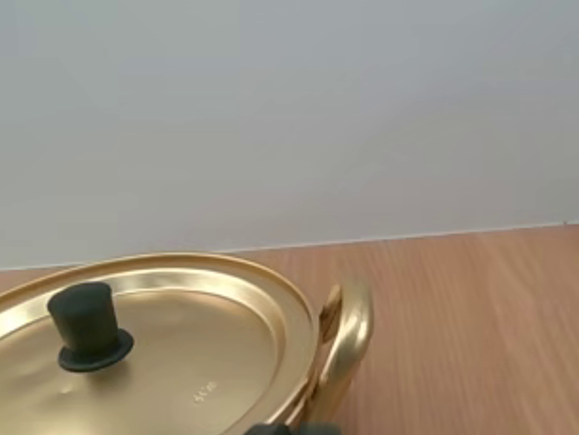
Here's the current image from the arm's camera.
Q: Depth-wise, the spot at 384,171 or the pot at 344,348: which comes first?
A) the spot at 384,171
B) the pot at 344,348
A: B
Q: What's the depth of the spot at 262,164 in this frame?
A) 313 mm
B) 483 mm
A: B
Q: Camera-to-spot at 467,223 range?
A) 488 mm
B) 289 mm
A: A
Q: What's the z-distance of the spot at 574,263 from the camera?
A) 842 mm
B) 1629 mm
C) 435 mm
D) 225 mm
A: C
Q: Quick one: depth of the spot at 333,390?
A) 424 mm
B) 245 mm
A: B
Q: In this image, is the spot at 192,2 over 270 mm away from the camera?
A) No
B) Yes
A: B
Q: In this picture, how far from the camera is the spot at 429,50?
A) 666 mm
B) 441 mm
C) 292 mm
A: B
